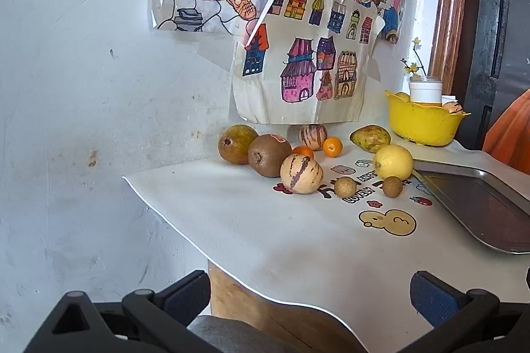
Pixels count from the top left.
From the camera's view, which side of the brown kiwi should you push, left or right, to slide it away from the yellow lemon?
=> Right
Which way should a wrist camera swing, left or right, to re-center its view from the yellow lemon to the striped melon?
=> Left
